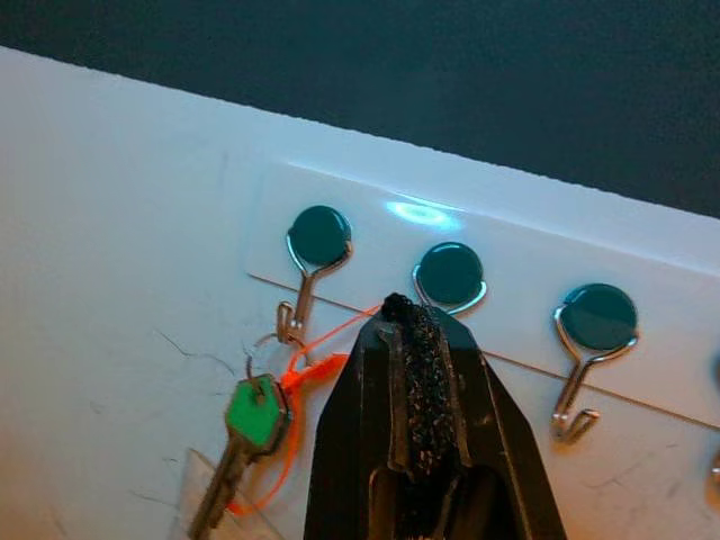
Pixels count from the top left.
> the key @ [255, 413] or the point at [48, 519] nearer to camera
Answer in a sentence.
The closer one is the key @ [255, 413].
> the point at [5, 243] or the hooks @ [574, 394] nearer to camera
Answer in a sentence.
The closer one is the hooks @ [574, 394].
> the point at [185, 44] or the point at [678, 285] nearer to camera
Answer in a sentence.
The closer one is the point at [678, 285].
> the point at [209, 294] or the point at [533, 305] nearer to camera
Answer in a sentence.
The closer one is the point at [533, 305].
